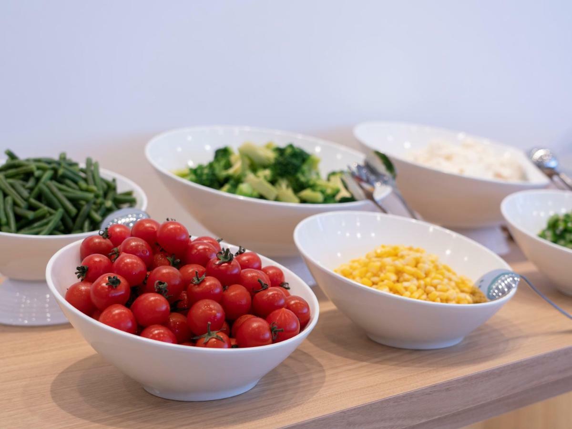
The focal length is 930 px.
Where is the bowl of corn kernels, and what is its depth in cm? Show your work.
Pixel: (400, 277)
Edge pixels: (294, 237), (496, 311)
Size in the image = sqrt((496 - 294)^2 + (311 - 237)^2) = 215 px
Actual size ≈ 21.6 cm
Depth = focal length * actual size / size in the image = 930 * 21.6 / 215 = 93.4 cm
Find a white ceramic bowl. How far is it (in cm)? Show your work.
Pixel: (176, 358)
Edge pixels: (62, 310), (274, 367)
Size in the image = sqrt((274 - 62)^2 + (367 - 310)^2) = 220 px
Actual size ≈ 18.1 cm
Depth = focal length * actual size / size in the image = 930 * 18.1 / 220 = 76.5 cm
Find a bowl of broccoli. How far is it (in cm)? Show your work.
Pixel: (253, 180)
Edge pixels: (147, 158), (375, 206)
Size in the image = sqrt((375 - 147)^2 + (206 - 158)^2) = 233 px
Actual size ≈ 27.4 cm
Depth = focal length * actual size / size in the image = 930 * 27.4 / 233 = 109.4 cm
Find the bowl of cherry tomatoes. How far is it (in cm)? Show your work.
Pixel: (180, 308)
Edge pixels: (45, 274), (304, 338)
Size in the image = sqrt((304 - 45)^2 + (338 - 274)^2) = 267 px
Actual size ≈ 22.3 cm
Depth = focal length * actual size / size in the image = 930 * 22.3 / 267 = 77.7 cm
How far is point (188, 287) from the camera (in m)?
0.790
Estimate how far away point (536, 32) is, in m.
1.526
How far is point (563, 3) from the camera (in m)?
1.547
